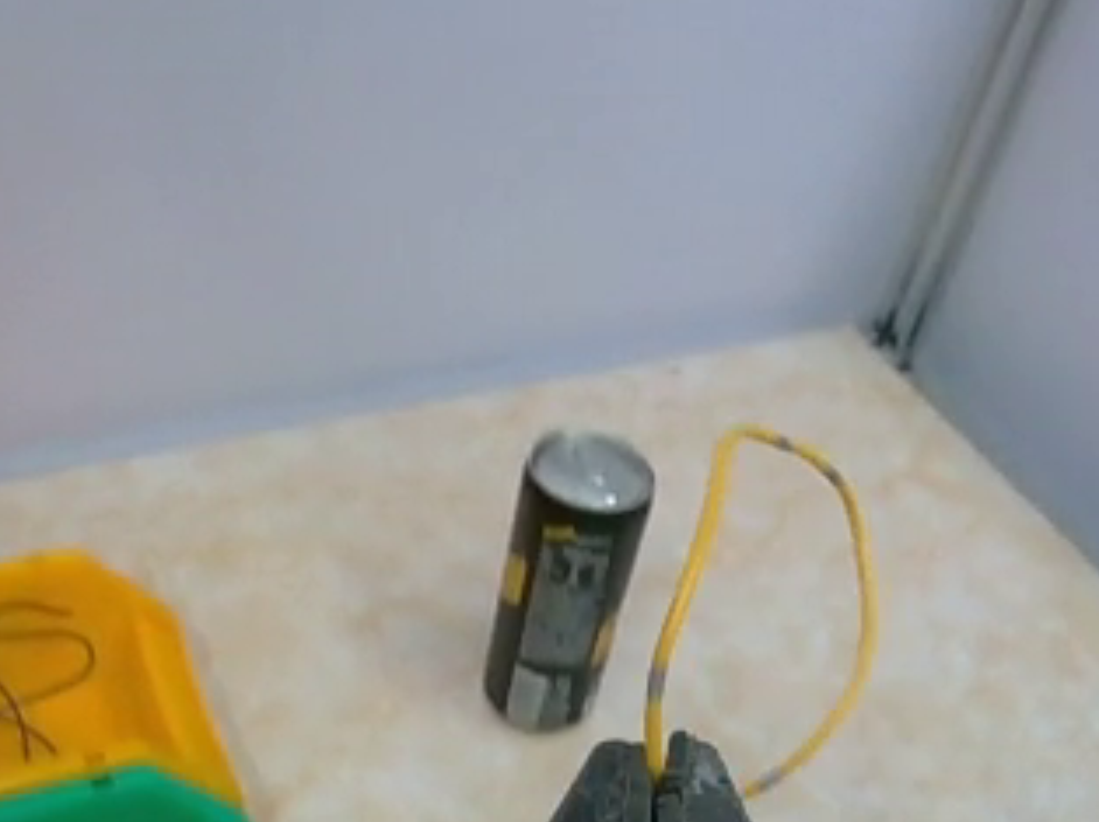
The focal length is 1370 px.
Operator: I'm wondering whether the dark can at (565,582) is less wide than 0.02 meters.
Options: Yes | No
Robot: No
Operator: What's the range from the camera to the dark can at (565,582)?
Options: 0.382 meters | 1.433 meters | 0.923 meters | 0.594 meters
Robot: 0.594 meters
